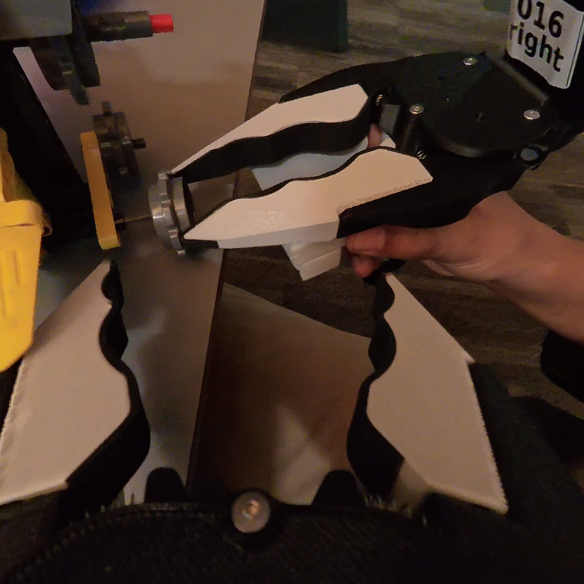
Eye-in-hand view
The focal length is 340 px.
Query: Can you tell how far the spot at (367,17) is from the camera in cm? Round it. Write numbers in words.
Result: One hundred seventy-nine centimetres
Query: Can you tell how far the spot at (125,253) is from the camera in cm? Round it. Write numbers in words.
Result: Seventeen centimetres
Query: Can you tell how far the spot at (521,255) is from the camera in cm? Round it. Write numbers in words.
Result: Nineteen centimetres
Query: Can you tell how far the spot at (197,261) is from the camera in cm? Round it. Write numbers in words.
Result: Seventeen centimetres
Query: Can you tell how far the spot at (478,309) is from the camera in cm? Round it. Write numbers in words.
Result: One hundred nine centimetres
